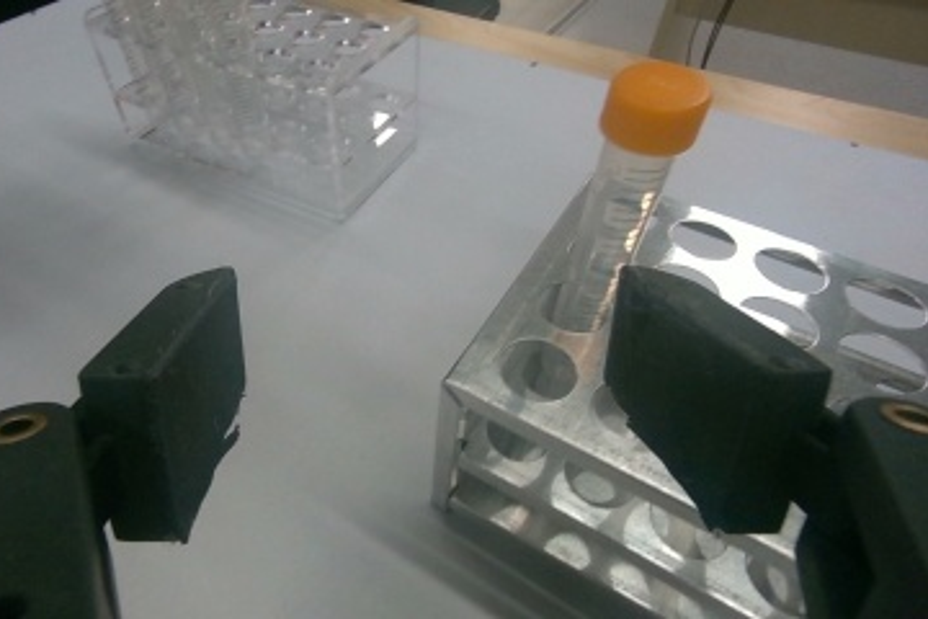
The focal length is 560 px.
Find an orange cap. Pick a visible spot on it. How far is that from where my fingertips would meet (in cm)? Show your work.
Where the fingertips would meet: pixel (430, 342), depth ≈ 11.2 cm
Orange cap: pixel (658, 96), depth ≈ 11.5 cm
Ahead = object depth - fingertip depth = 11.5 - 11.2 = 0.3 cm
Right of the fingertips ≈ 4.8 cm
Down from the fingertips ≈ -5.1 cm
Straight-line distance = sqrt(ahead^2 + right^2 + down^2) = sqrt(0.3^2 + 4.8^2 + (-5.1)^2) = 7.0 cm
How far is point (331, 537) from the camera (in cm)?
18.2
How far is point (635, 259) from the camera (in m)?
0.160
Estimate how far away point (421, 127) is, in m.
0.346
